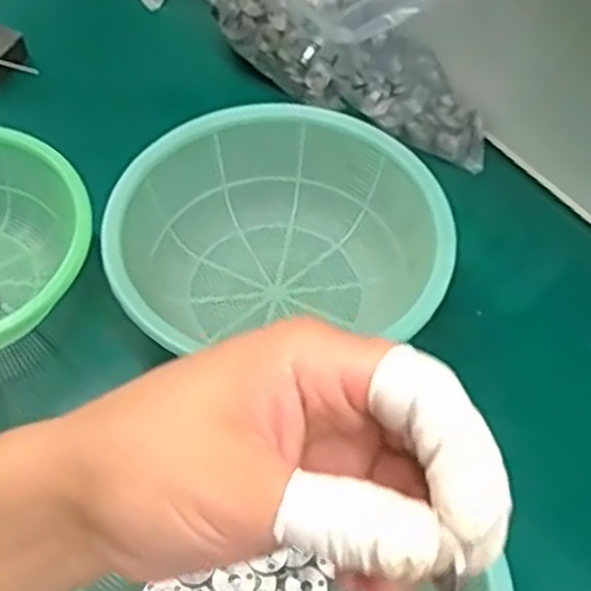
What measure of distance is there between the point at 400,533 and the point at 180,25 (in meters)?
0.573

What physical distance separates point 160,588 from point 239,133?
0.280 m

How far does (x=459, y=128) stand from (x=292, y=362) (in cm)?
38.7

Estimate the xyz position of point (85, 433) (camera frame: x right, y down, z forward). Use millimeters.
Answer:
(-61, 40, 235)

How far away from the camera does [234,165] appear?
540 mm

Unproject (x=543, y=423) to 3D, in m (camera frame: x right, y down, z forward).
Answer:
(0.138, 0.072, 0.470)

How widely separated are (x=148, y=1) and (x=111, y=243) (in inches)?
12.44

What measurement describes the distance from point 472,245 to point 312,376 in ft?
1.105

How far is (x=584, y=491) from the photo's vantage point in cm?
44.9

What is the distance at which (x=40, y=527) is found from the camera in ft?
0.804

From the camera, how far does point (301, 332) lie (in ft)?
0.797

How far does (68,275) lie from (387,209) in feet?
0.631

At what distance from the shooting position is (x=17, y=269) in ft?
1.740

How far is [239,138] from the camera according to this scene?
0.533 metres

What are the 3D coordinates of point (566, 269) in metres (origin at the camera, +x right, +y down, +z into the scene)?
(0.171, -0.014, 0.548)

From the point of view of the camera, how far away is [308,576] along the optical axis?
405mm

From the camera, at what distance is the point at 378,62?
61.6 centimetres

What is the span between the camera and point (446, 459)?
212 mm
